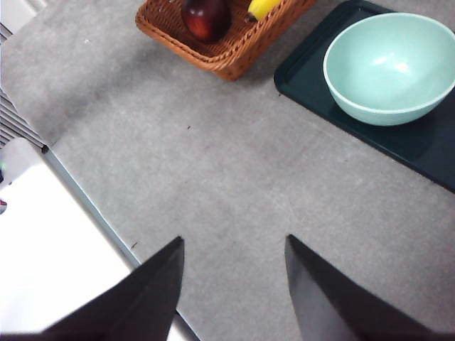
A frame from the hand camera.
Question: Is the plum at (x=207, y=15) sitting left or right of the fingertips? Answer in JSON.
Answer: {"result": "left"}

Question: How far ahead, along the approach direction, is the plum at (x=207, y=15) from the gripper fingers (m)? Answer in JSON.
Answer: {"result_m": 0.351}

